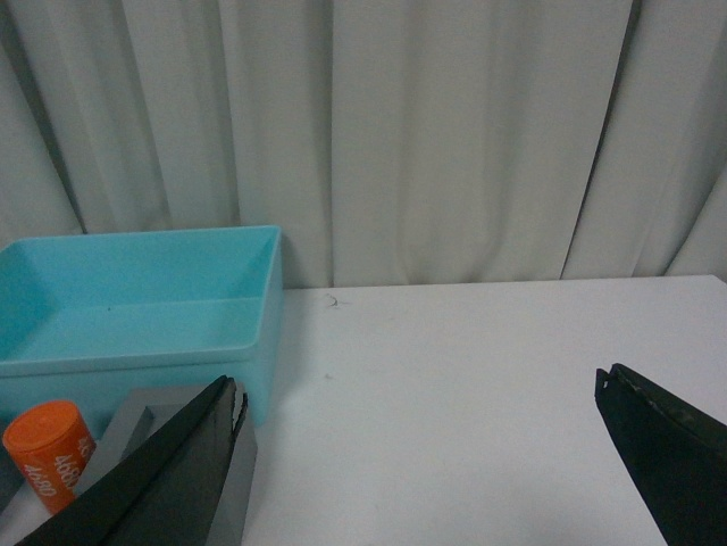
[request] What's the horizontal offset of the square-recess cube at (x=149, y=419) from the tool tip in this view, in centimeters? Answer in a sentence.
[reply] It's 16.9 cm to the left.
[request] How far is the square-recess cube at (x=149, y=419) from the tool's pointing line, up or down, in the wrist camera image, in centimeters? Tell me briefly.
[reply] About 18.9 cm down.
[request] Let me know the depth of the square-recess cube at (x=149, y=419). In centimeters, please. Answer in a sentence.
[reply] It's 33.5 cm away.
